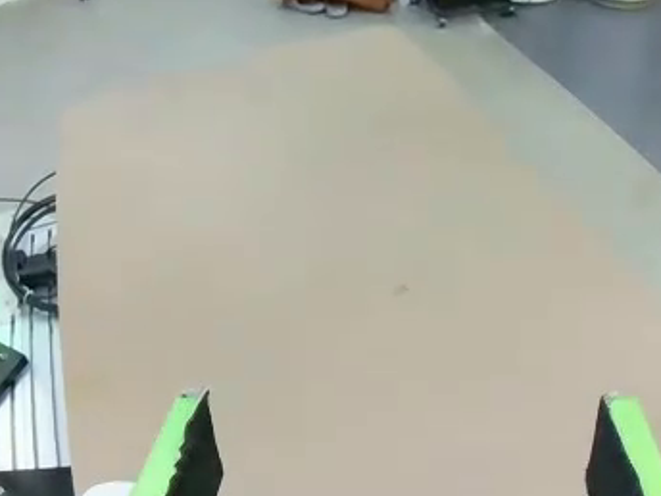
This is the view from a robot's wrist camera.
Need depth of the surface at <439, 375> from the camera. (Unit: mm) Roughly 631 mm.
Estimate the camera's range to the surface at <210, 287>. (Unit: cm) Roughly 73.9 cm from the viewpoint.
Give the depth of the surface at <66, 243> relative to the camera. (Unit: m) Roughly 0.817 m.
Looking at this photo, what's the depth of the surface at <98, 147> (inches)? Depth: 38.0 in.
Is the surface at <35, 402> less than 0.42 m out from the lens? no
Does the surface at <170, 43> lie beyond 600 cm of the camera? no
